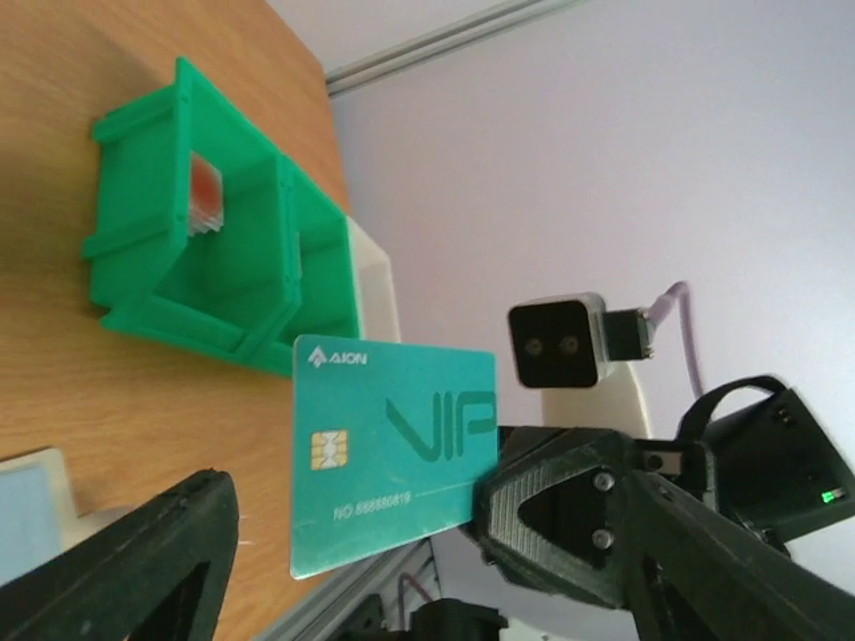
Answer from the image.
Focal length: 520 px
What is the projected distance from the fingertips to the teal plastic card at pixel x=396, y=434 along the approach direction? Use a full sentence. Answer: Along the gripper's pointing direction, the teal plastic card at pixel x=396, y=434 lies ahead of the fingertips by 42 millimeters.
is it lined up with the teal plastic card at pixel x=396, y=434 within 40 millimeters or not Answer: Yes.
